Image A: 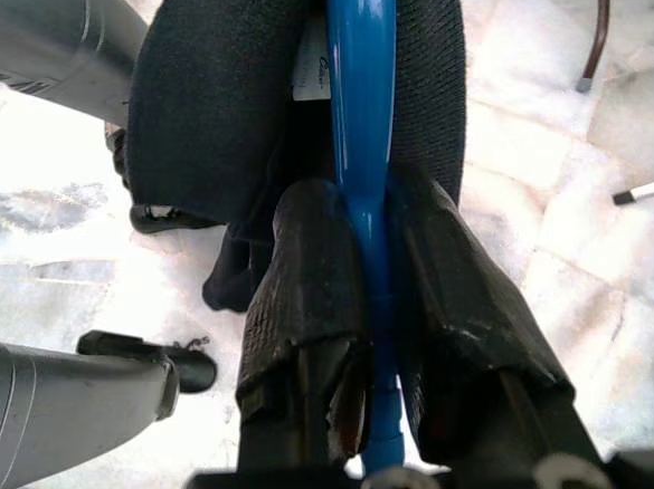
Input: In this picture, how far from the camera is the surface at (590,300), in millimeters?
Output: about 755 millimeters
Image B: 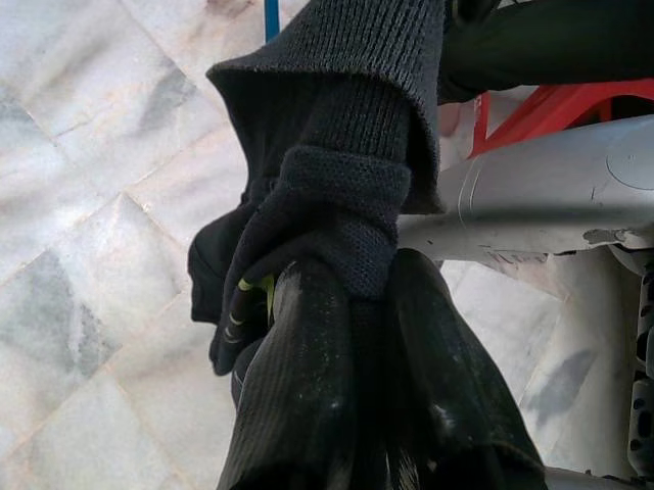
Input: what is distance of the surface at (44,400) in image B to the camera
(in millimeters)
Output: about 714 millimeters
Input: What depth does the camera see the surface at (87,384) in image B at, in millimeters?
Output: about 730 millimeters
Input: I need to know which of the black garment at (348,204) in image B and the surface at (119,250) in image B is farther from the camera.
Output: the surface at (119,250) in image B
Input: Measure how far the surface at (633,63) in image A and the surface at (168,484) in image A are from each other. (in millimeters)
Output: about 1079 millimeters
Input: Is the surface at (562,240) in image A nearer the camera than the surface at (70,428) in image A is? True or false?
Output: false
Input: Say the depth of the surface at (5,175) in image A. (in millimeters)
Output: about 759 millimeters
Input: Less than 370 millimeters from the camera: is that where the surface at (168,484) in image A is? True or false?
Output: false
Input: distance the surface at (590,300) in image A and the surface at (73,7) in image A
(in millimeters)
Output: about 808 millimeters
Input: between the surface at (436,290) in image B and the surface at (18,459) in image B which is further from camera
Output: the surface at (18,459) in image B
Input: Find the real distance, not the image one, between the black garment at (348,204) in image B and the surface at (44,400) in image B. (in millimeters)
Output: about 851 millimeters
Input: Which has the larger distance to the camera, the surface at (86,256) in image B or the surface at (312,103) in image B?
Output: the surface at (86,256) in image B
